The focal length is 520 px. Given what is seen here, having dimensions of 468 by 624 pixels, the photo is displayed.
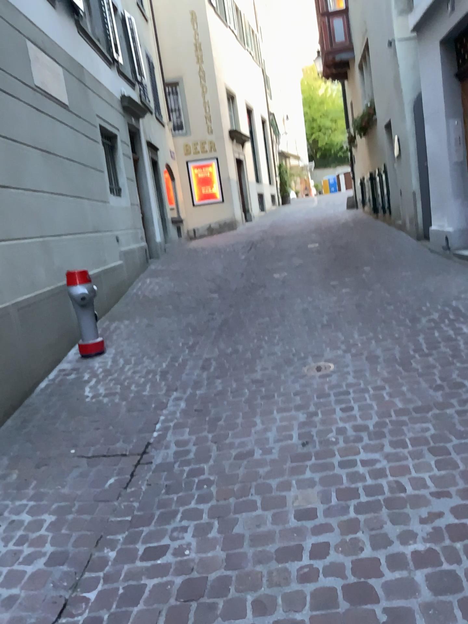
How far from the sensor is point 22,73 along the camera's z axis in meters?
4.67

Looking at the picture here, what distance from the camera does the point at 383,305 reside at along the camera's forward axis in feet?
14.8

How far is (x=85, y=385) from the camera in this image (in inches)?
155

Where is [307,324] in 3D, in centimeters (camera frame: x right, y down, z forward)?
(64, 16, 452)

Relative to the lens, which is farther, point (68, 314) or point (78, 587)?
point (68, 314)

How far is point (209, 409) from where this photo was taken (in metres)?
3.19

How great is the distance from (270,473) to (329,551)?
1.91 feet

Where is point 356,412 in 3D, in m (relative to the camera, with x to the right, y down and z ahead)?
(0.66, 0.57, 2.78)

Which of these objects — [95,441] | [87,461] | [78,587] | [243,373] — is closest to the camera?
[78,587]

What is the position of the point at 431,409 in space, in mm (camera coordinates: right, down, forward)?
(1006, 528, 2645)

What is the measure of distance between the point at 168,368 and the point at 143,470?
1.47 m

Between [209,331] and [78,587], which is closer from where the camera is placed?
[78,587]

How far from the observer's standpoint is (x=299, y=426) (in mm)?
2746

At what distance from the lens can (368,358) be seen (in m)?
3.52

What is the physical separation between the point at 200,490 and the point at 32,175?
343cm

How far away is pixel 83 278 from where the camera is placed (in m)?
4.61

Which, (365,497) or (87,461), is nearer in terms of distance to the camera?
(365,497)

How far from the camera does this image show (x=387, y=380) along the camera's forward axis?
3115mm

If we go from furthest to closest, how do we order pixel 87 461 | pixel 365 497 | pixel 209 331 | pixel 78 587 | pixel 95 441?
pixel 209 331
pixel 95 441
pixel 87 461
pixel 365 497
pixel 78 587

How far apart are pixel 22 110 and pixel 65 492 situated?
3.49 m

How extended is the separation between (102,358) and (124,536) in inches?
96.8

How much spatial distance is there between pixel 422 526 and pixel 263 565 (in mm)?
570

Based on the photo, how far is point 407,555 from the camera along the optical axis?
171 cm
